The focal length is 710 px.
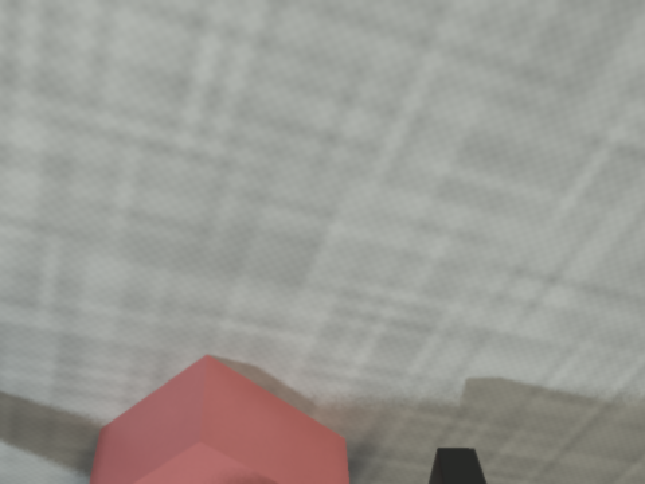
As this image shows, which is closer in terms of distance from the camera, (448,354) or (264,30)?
(264,30)

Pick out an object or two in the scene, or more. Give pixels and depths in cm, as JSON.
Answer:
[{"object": "block", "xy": [217, 436], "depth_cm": 11.4}]

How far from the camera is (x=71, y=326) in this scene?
117mm

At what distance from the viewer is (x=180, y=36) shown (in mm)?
86

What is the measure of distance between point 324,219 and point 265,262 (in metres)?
0.012

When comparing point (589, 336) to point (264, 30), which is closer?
point (264, 30)

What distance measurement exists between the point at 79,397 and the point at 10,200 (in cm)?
4.5

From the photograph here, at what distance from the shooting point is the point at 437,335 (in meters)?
0.124

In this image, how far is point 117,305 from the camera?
0.115m

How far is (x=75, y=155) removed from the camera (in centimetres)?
9.6

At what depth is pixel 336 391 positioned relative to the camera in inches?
5.21

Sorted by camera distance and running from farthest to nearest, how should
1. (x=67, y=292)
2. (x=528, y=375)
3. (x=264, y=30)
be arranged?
(x=528, y=375), (x=67, y=292), (x=264, y=30)

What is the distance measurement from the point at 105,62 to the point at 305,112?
26 mm

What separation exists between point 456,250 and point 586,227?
0.020m

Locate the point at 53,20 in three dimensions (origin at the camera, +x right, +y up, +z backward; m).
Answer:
(-0.032, 0.026, -0.084)

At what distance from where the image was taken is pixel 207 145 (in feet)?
0.315

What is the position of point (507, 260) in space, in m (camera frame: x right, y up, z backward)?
(0.029, -0.003, -0.113)

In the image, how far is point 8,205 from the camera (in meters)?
0.100
